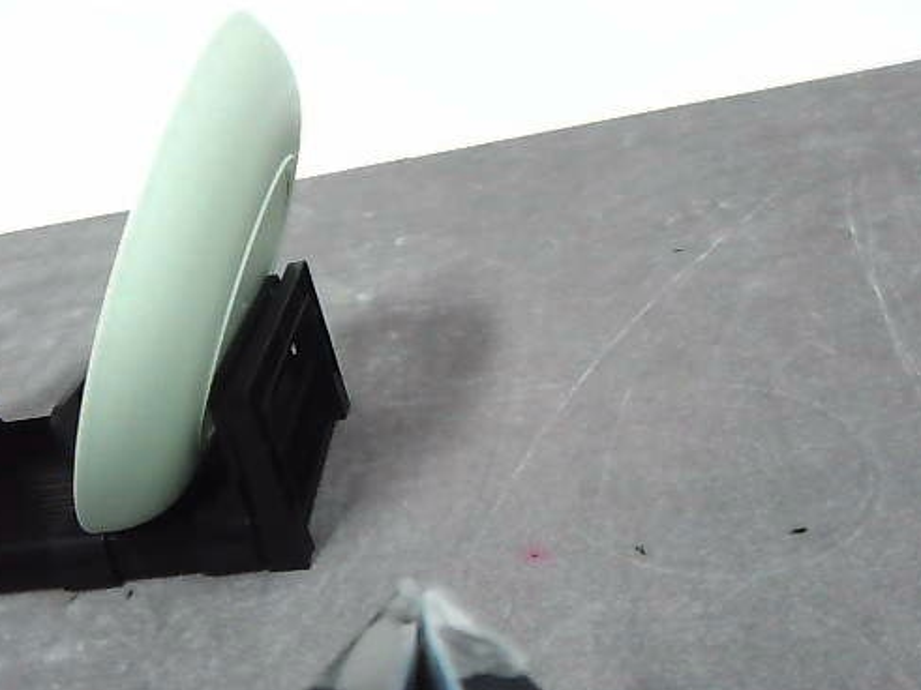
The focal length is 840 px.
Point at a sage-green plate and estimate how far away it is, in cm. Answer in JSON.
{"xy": [196, 254], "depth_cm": 24.2}
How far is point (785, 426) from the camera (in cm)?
33.4
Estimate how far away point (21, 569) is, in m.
0.339
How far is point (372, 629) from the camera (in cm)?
11.2
